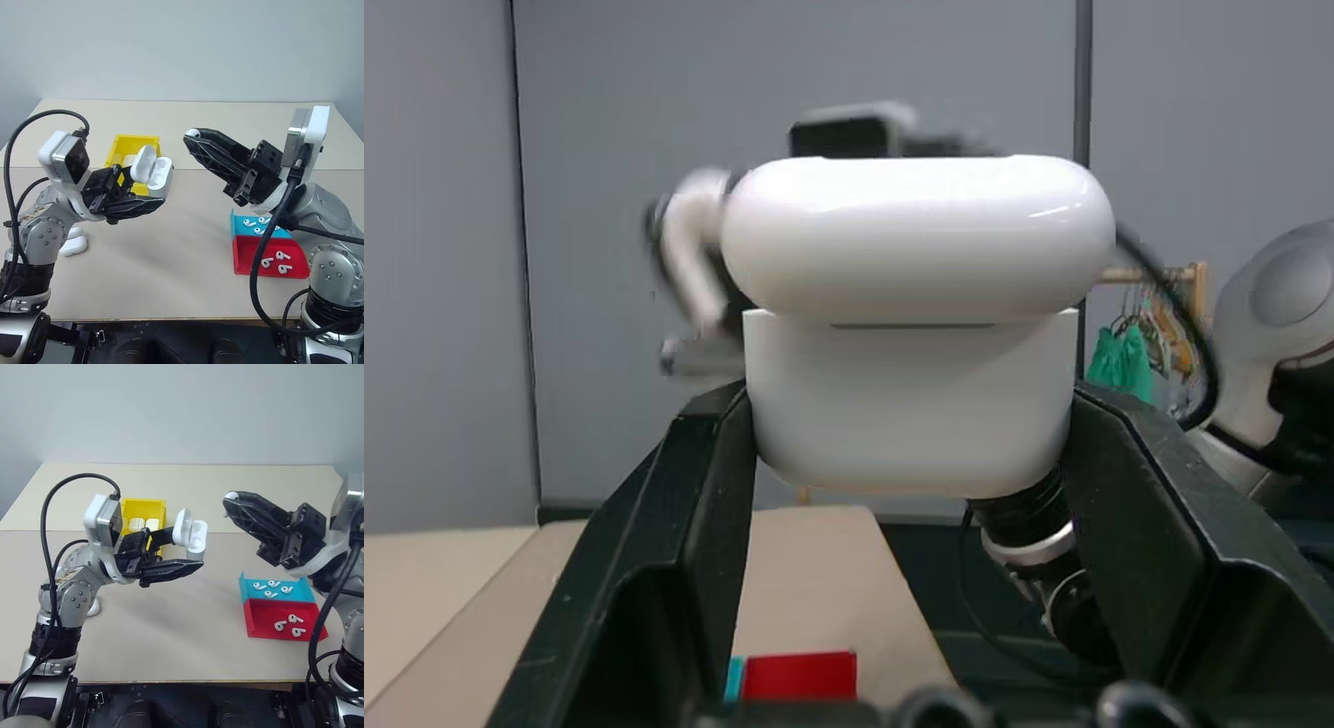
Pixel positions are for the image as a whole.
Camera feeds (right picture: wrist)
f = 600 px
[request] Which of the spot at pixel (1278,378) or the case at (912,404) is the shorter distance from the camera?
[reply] case at (912,404)
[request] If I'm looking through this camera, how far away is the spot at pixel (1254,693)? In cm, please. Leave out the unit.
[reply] 6.1
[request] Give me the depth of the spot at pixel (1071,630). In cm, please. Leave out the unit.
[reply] 31.3
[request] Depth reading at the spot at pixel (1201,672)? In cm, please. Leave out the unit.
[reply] 6.4
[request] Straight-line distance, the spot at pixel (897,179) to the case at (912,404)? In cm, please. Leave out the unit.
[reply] 3.3
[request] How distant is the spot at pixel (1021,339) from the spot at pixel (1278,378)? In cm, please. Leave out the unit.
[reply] 26.2
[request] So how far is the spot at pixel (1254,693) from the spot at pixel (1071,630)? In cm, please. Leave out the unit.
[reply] 28.4
